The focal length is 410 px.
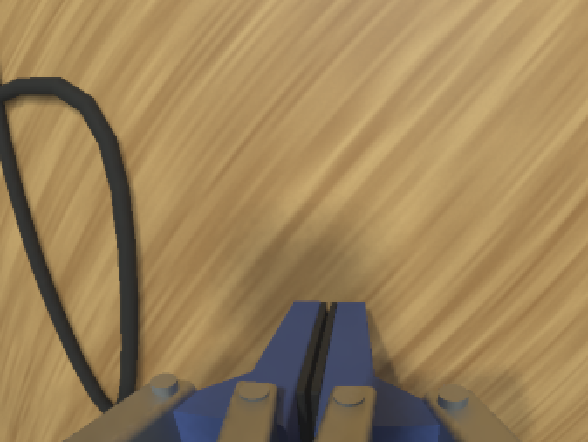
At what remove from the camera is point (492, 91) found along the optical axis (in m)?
0.087

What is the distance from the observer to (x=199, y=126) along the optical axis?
0.102 m

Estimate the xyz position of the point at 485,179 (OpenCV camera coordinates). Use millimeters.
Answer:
(46, -10, 91)

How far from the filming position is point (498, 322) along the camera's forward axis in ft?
0.321

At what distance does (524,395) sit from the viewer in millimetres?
101

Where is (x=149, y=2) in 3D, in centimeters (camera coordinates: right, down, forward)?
(-4.2, -5.8, 9.8)

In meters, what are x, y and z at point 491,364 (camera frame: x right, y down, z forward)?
(0.053, 0.040, 0.101)

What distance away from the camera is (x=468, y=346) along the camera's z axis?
10.1cm

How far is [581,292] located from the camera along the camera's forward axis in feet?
0.302

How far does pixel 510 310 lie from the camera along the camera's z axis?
9.7 centimetres

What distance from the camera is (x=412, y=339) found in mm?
103

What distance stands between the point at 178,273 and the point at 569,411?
0.125 metres

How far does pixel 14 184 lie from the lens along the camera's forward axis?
0.366 ft
